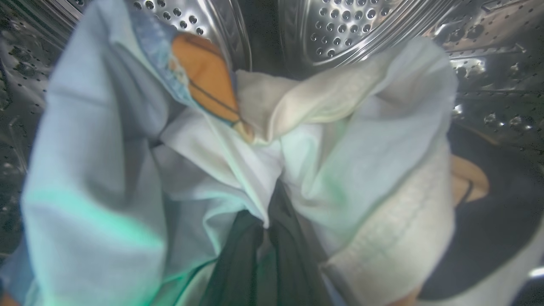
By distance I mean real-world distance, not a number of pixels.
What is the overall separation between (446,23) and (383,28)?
7.2cm

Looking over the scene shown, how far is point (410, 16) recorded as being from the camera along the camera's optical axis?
0.227 m

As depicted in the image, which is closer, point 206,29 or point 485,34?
point 485,34

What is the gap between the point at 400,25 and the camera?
0.236m

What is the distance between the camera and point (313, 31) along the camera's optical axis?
0.862ft

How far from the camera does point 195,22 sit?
0.232 m

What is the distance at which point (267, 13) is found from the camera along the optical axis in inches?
9.51

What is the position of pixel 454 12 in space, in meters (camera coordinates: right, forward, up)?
(0.175, 0.187, 0.128)

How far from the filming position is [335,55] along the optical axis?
0.283 metres

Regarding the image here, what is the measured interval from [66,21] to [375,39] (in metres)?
0.355

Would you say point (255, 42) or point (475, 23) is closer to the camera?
point (475, 23)

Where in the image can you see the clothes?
(106, 170)

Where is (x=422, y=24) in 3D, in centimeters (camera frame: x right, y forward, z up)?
(16.3, 21.3, 13.1)

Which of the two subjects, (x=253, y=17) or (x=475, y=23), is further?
(x=253, y=17)

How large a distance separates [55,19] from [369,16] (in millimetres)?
355

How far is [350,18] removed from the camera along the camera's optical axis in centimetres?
25.7

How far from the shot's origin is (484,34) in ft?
0.544

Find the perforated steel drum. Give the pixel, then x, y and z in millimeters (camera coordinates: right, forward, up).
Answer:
(340, 29), at (91, 266, 153)

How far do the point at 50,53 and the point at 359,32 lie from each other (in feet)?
1.189
